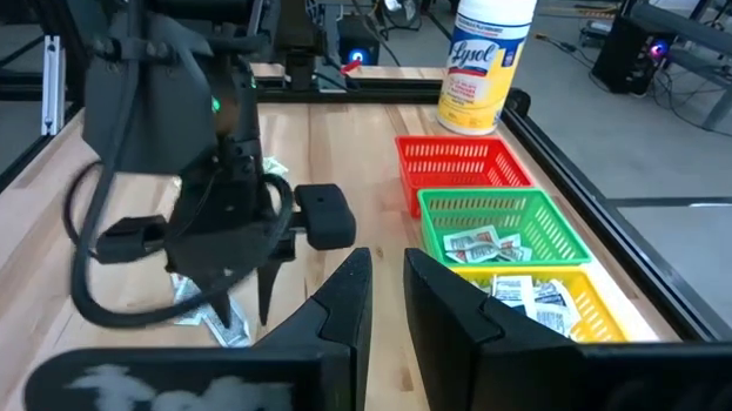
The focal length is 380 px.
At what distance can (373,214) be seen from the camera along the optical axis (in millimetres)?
478

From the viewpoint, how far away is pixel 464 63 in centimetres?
57.8

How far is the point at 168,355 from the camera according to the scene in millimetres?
34

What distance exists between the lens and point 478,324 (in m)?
0.064

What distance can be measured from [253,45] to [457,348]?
0.222 m

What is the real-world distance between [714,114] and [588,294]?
316.1 centimetres

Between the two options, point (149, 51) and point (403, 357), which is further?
point (403, 357)

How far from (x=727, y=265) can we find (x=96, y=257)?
232.8 centimetres

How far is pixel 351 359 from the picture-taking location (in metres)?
0.054

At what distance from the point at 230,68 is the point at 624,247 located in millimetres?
458

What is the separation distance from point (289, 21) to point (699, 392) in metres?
0.635

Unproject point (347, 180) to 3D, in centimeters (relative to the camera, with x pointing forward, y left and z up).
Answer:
(52.8, 2.6, 3.5)

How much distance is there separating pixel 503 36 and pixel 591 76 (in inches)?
137.73

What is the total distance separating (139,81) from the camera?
180 millimetres

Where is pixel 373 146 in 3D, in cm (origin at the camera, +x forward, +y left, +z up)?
(60.1, -1.1, 9.3)

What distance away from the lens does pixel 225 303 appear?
30.8 centimetres

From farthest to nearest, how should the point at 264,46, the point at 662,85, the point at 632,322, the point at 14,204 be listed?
the point at 662,85 → the point at 14,204 → the point at 632,322 → the point at 264,46

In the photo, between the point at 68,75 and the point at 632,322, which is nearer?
the point at 632,322

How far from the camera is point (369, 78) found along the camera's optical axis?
75.2 cm

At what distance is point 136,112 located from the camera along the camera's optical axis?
0.602ft

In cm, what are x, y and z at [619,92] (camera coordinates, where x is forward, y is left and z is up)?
(309.3, -205.1, 91.5)

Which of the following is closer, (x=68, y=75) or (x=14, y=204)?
(x=14, y=204)

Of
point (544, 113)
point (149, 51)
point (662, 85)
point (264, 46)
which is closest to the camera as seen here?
point (149, 51)
